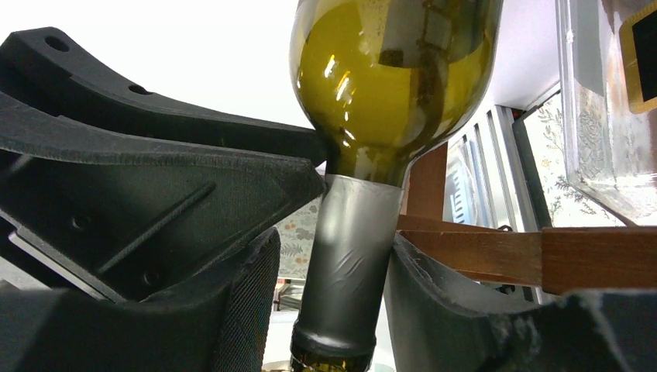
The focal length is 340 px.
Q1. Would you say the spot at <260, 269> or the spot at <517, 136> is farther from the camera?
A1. The spot at <517, 136>.

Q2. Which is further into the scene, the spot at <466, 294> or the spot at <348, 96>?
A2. The spot at <348, 96>.

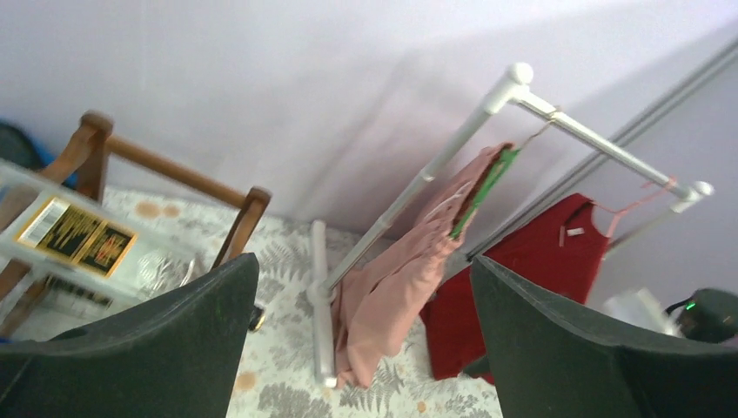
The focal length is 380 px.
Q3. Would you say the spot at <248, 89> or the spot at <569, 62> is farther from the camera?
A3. The spot at <569, 62>.

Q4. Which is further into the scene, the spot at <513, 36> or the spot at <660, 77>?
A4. The spot at <660, 77>.

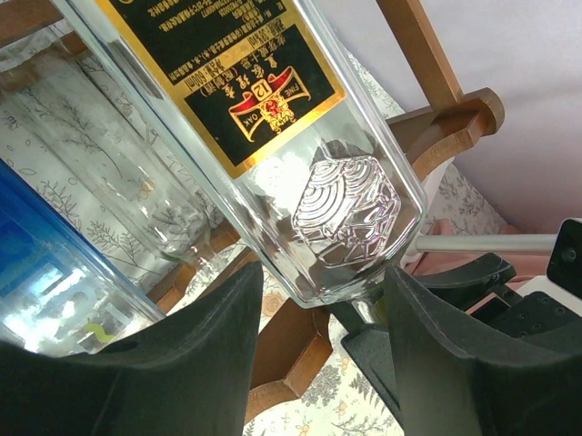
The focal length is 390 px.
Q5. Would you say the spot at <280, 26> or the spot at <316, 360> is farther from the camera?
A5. The spot at <316, 360>.

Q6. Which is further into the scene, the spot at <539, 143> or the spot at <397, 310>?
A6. The spot at <539, 143>.

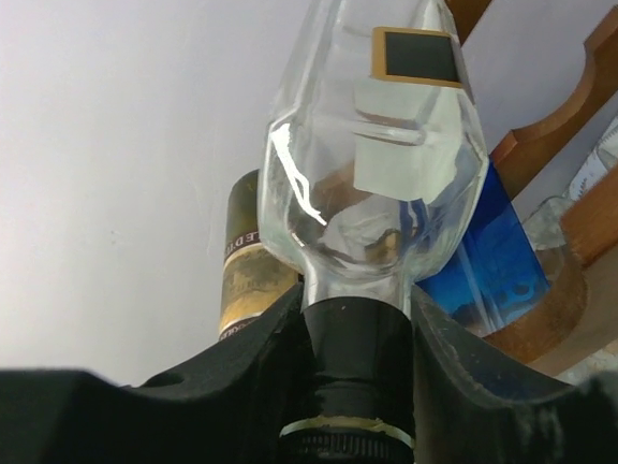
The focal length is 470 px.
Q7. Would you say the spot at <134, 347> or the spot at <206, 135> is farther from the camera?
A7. The spot at <134, 347>.

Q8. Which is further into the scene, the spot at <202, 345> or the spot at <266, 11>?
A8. The spot at <202, 345>.

